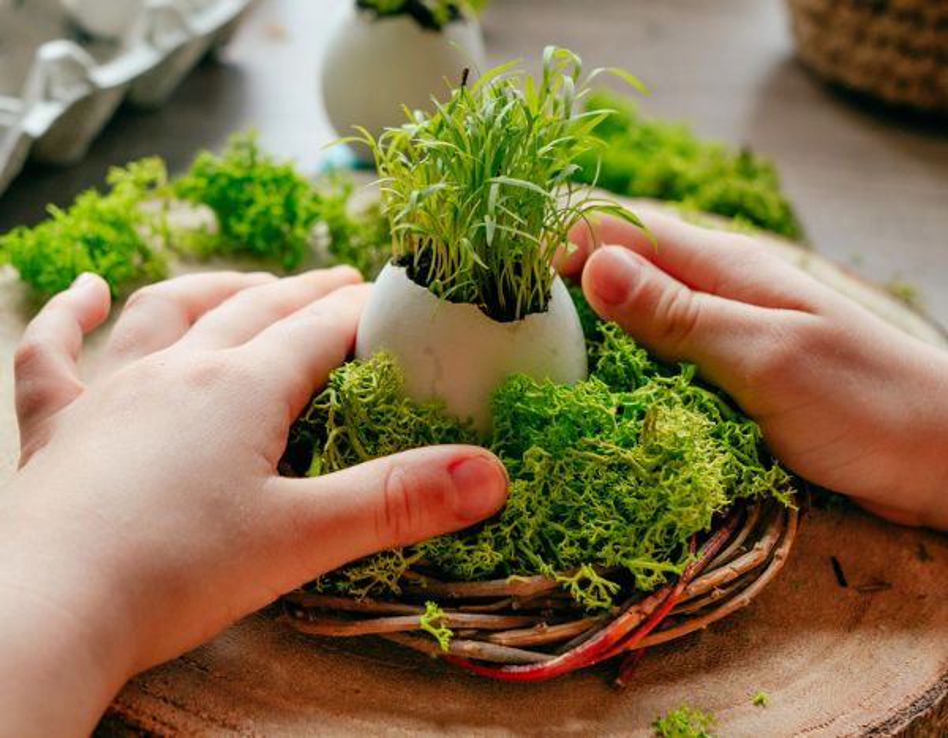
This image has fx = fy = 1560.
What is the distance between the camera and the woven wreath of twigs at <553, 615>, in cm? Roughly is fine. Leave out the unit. 30
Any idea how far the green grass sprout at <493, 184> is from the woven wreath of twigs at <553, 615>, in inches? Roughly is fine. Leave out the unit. 3
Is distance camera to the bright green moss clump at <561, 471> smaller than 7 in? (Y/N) N
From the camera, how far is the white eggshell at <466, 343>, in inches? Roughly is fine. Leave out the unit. 12
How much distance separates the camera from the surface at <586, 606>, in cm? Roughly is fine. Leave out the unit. 30
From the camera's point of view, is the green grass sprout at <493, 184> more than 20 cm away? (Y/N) Y
